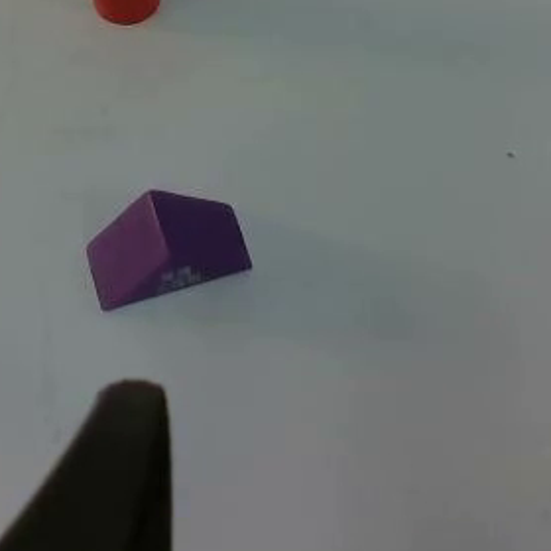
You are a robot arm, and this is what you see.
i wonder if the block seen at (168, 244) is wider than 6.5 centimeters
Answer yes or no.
no
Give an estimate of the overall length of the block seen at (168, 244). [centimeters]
5.8
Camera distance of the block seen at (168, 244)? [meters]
0.421
